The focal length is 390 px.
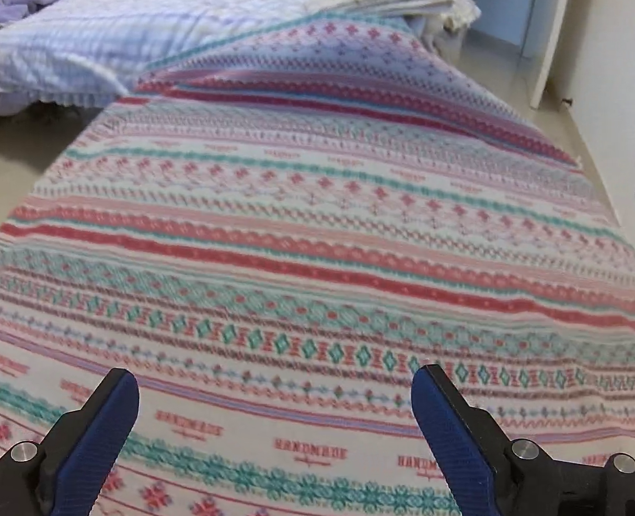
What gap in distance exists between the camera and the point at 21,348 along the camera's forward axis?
21.1cm

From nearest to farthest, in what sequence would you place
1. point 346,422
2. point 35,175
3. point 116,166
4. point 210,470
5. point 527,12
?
1. point 210,470
2. point 346,422
3. point 116,166
4. point 35,175
5. point 527,12

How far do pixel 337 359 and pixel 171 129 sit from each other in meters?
0.358

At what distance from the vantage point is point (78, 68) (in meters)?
0.640

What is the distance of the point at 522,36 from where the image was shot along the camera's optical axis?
10.311 feet

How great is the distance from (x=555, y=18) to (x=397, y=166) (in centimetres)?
195.2

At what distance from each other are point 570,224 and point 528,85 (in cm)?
222.9

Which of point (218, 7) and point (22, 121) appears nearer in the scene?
point (218, 7)

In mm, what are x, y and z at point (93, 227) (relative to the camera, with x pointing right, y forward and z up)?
(-197, 304, 27)

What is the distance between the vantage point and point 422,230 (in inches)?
13.90

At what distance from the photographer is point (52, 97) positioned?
29.33 inches

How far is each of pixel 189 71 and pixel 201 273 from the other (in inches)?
14.61

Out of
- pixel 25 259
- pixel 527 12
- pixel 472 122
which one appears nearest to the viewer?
pixel 25 259

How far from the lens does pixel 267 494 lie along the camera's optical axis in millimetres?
175

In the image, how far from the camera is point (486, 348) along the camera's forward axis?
0.264 metres

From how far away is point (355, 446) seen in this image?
201mm

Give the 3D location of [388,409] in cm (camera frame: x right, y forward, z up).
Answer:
(4.4, 22.0, -9.1)

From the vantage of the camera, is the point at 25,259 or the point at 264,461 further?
the point at 25,259

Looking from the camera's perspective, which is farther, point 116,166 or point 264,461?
point 116,166

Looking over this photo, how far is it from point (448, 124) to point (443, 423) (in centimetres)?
50.6

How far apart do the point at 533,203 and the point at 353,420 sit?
0.355 m

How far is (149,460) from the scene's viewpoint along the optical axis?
0.177 m

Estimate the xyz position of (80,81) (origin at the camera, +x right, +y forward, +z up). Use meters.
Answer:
(-0.494, 0.656, 0.381)
